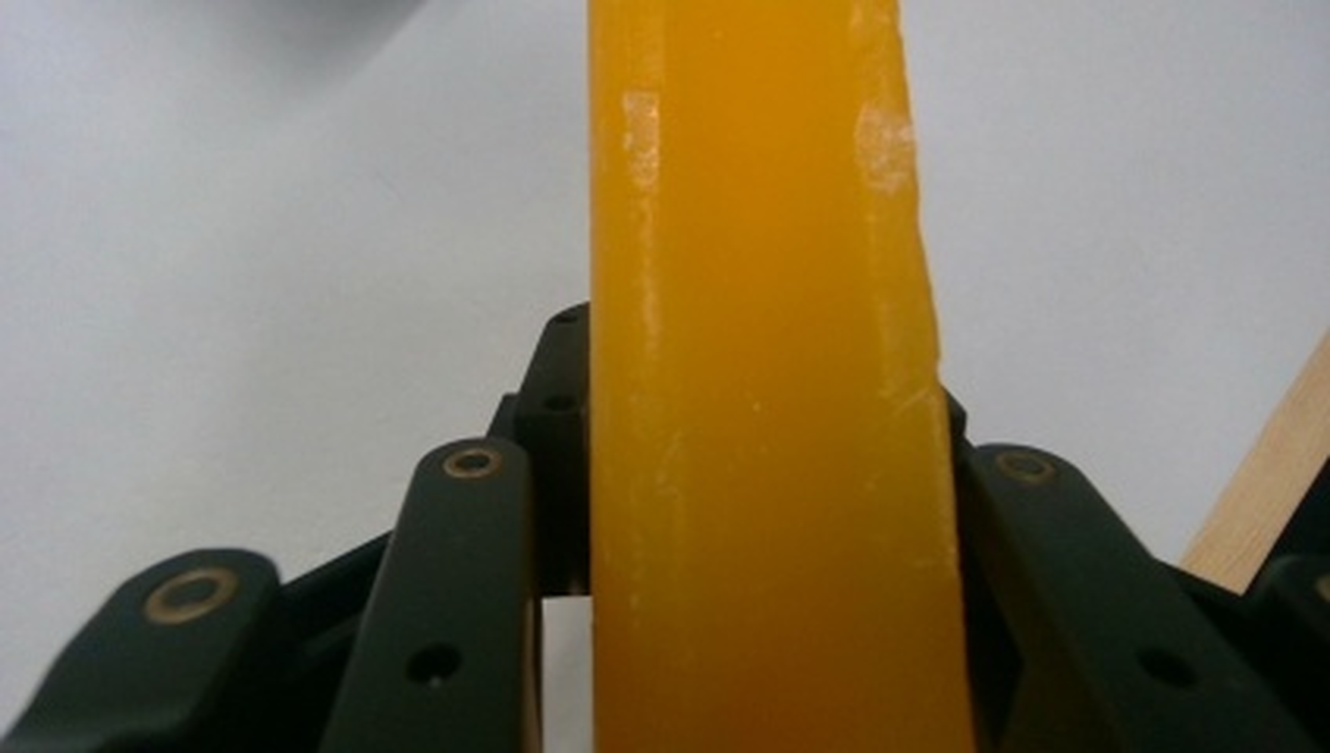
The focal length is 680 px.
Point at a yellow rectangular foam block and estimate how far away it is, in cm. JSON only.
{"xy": [779, 600], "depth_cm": 6.7}
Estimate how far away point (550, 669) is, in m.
0.157
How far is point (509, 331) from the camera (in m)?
0.170
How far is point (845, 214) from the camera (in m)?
0.077
